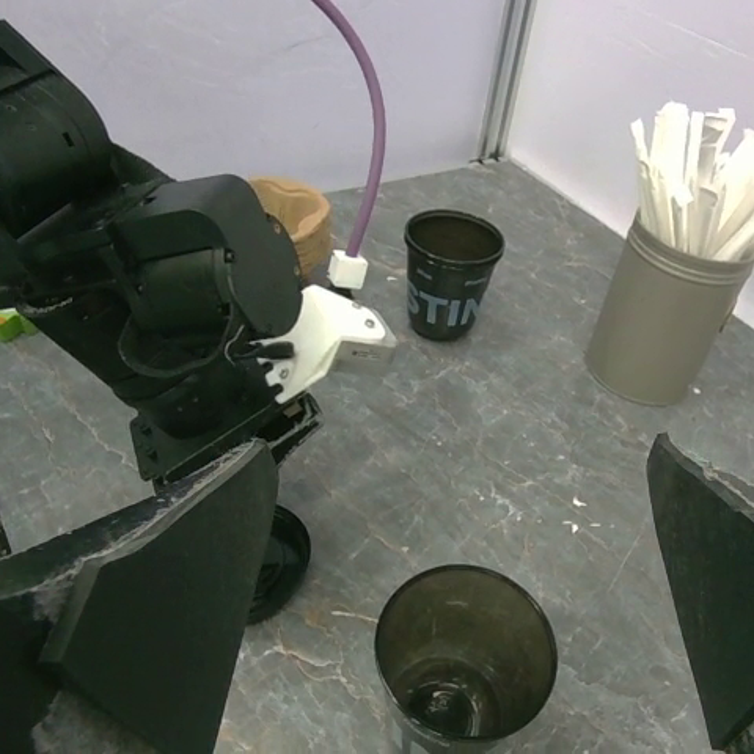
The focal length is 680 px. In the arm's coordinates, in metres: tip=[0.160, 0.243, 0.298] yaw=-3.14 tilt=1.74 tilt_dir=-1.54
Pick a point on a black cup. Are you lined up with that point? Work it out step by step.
Black cup: at (464, 266)
Spot straight below the gripper: below the image
Gap right in the image ≈ 0.028 m
Gap up in the image ≈ 0.389 m
Image right, in the arm's axes = (cos(yaw), sin(yaw)) = (cos(-3.14), sin(-3.14)) = (-1.000, -0.002)
Image up, in the arm's axes = (-sin(yaw), cos(yaw)) = (0.002, -1.000)
Move = gap right * image right + gap up * image up = 0.028 * (-1.000, -0.002) + 0.389 * (0.002, -1.000) = (-0.027, -0.389) m
Target = tip + move = (0.160, 0.243) + (-0.027, -0.389) = (0.133, -0.146) m
Length of the move = sqrt((-0.027)^2 + (-0.389)^2) = 0.390 m
Lined up (within 0.02 m)? 0.390 >= 0.02, so no
